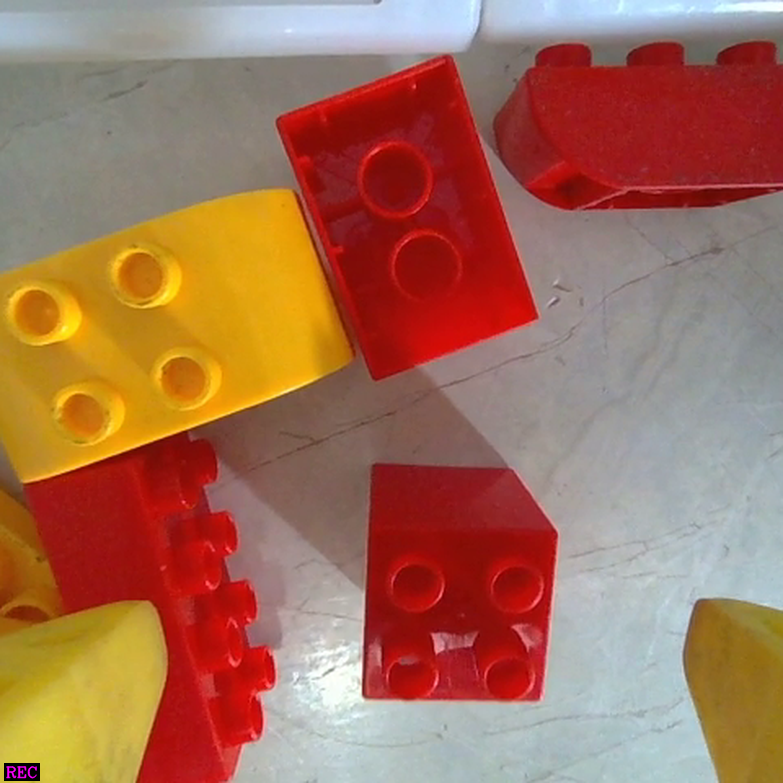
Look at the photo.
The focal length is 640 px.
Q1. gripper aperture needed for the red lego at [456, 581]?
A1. 0.030 m.

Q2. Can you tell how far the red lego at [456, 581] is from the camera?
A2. 0.104 m.

